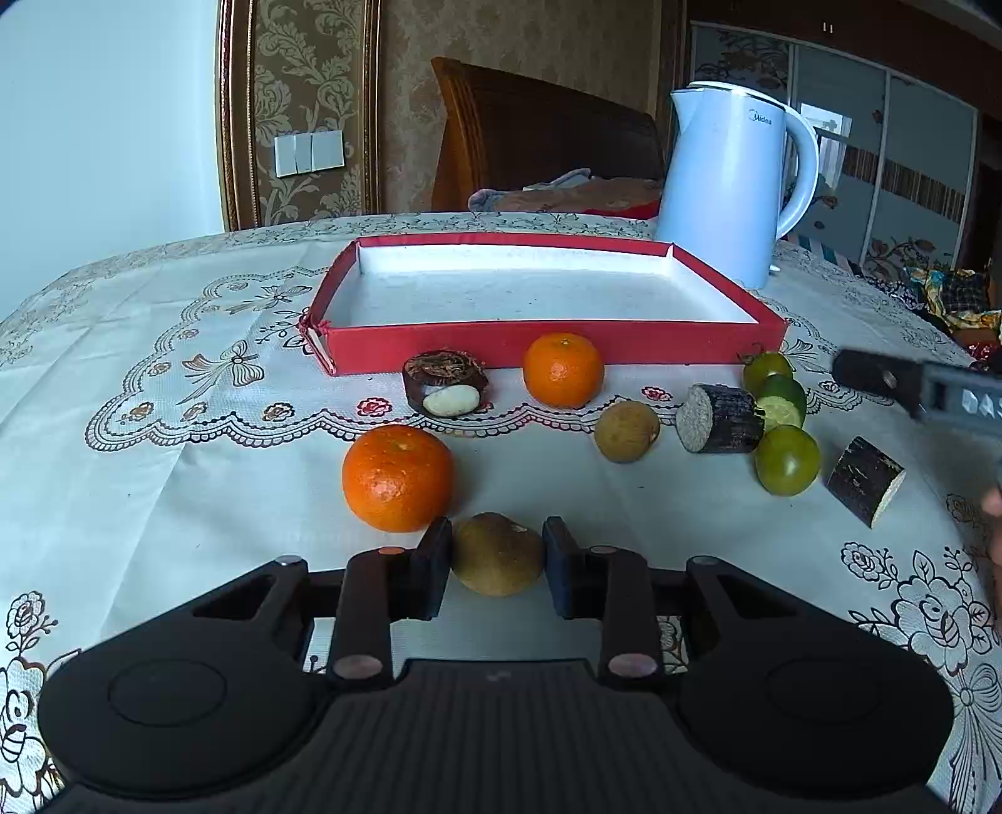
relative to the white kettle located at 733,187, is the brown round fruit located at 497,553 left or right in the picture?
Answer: left
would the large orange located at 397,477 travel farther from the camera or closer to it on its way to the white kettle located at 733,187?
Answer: farther
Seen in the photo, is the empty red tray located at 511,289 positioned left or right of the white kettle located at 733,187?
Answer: left
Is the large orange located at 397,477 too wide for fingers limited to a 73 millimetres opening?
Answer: no
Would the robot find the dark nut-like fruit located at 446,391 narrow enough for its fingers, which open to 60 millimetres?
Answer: yes
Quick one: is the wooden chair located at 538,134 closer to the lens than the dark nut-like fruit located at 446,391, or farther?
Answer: farther
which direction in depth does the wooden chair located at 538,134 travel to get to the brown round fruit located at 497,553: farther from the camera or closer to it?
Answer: closer
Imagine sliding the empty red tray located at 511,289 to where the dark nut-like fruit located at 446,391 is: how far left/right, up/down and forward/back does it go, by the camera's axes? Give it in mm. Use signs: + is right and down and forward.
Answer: [-36, 92, -156]
